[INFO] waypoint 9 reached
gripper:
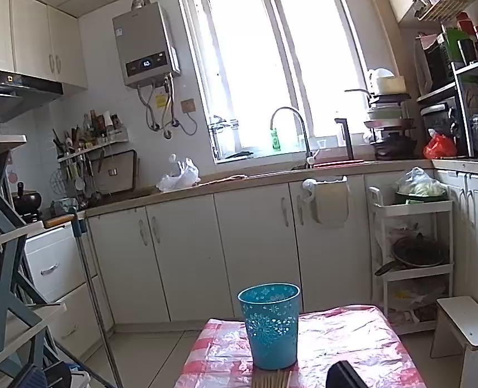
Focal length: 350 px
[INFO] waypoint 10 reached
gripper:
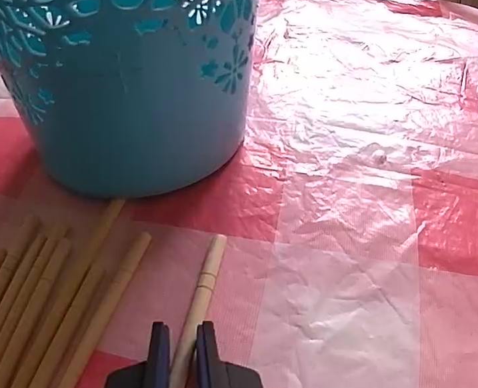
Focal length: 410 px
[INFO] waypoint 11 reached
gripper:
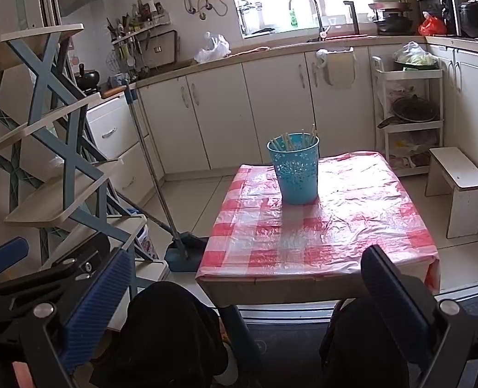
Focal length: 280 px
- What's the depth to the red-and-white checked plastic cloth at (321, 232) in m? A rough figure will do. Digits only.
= 0.6
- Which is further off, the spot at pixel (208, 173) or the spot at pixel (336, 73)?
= spot at pixel (208, 173)
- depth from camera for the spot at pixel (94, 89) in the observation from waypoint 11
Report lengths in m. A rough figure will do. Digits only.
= 1.6
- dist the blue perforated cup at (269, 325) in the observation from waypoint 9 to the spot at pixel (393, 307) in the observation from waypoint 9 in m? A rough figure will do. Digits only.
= 1.0
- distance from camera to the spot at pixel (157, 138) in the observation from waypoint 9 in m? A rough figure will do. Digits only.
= 2.3
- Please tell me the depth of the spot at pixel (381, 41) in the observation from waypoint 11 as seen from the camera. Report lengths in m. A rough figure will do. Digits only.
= 1.3
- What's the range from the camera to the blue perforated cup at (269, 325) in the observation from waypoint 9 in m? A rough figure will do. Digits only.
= 0.7
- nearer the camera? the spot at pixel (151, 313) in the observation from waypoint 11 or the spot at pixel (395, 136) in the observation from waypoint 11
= spot at pixel (151, 313) in the observation from waypoint 11
